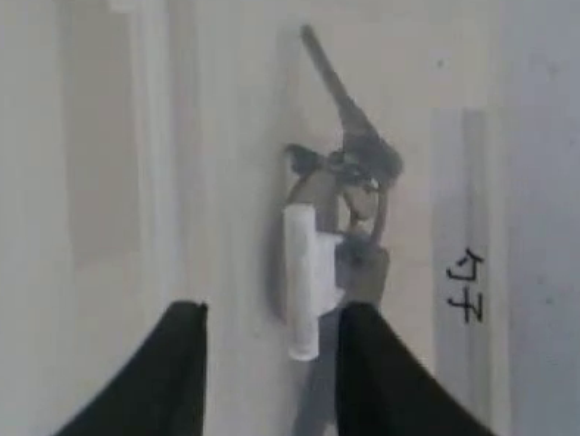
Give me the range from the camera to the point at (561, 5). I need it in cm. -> About 11.0 cm.
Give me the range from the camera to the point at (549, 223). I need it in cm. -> About 11.5 cm.
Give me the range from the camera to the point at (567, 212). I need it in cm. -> About 11.3 cm.
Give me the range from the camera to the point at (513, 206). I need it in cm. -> About 11.7 cm.
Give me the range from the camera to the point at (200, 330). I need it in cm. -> About 10.9 cm.
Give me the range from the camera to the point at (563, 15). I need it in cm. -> About 11.0 cm.
